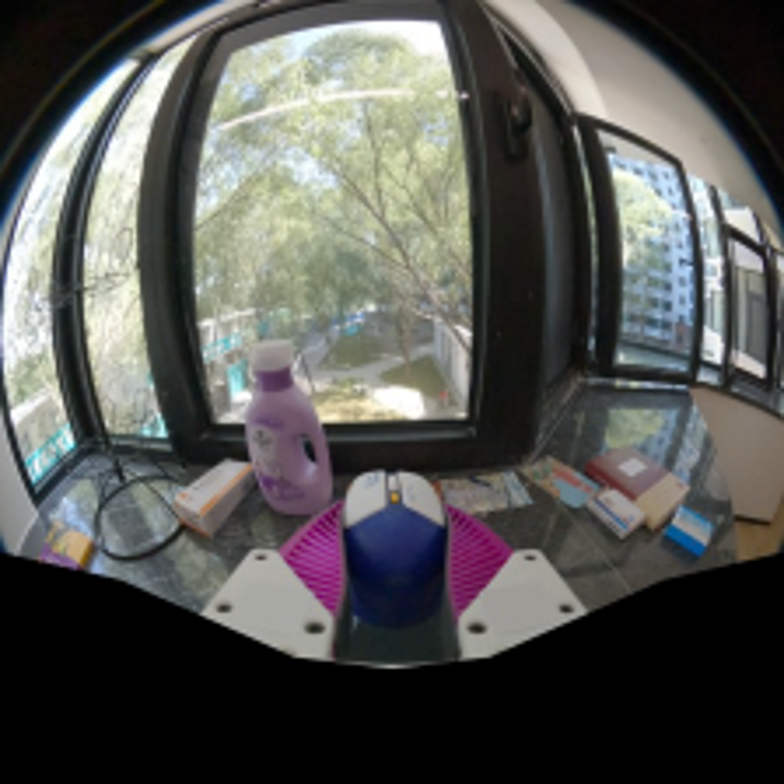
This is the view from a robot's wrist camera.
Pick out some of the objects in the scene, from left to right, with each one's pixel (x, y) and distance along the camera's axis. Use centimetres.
white small box: [211, 498], 40.2 cm
purple detergent bottle: [278, 414], 39.3 cm
printed paper: [495, 491], 49.5 cm
printed paper: [554, 477], 51.1 cm
white small box: [610, 509], 37.6 cm

